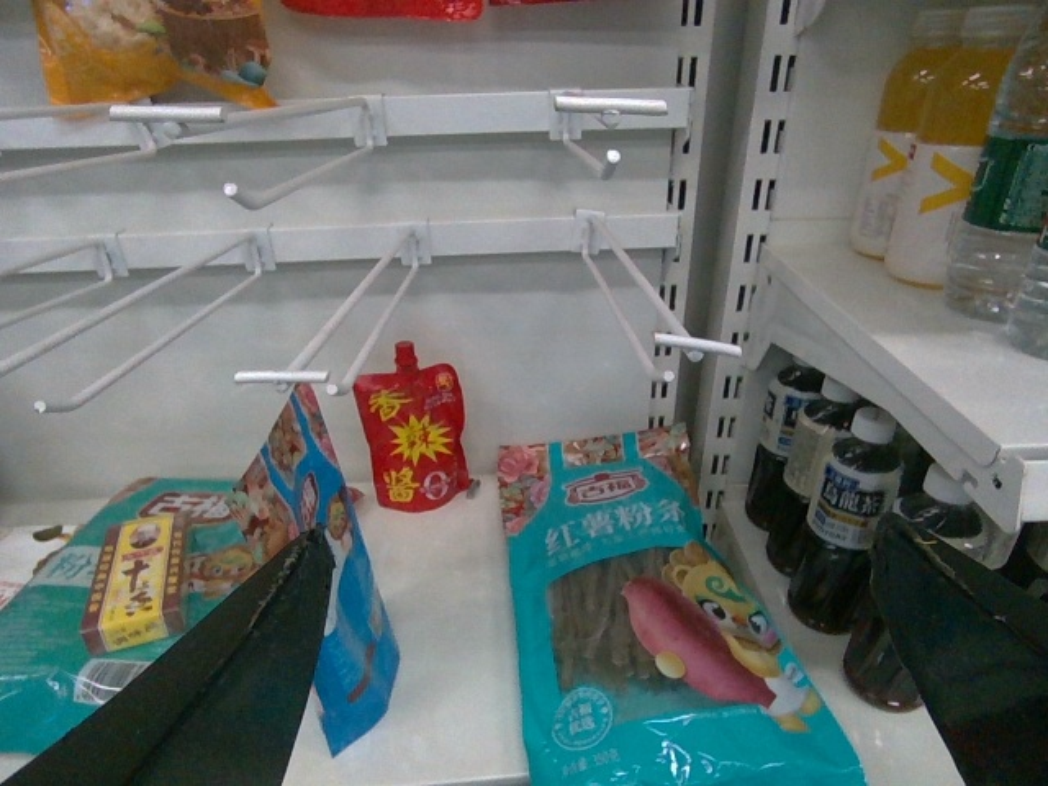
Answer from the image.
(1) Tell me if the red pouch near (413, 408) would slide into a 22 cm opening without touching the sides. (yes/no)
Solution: yes
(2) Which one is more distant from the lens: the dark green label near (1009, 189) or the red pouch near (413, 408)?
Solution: the red pouch
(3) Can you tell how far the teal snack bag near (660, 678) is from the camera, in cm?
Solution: 42.9 cm
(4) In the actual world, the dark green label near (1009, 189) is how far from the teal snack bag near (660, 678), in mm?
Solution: 377 mm
